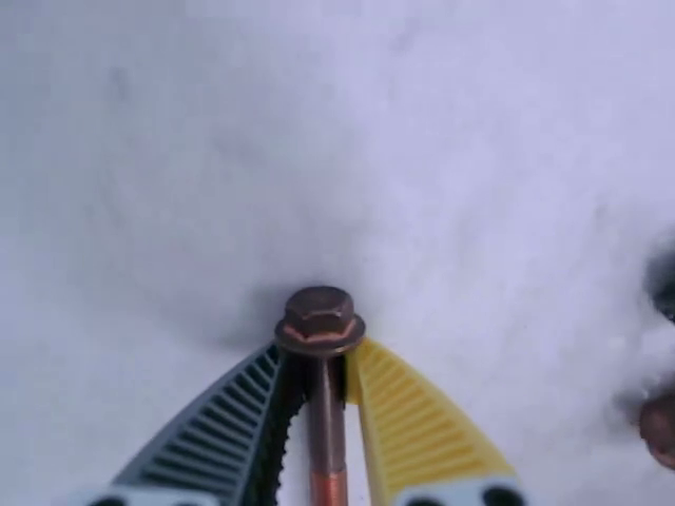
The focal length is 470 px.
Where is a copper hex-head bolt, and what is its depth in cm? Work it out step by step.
Location: (657, 413)
Edge pixels: (656, 397), (656, 460)
Apparent span = 460 − 397 = 63 px
Actual span ≈ 1.8 cm
Distance from the camera = focal length × actual span / apparent span = 470 × 1.8 / 63 = 13.4 cm
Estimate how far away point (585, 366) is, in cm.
14.0
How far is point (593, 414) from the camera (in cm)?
14.5
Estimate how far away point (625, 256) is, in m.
0.131
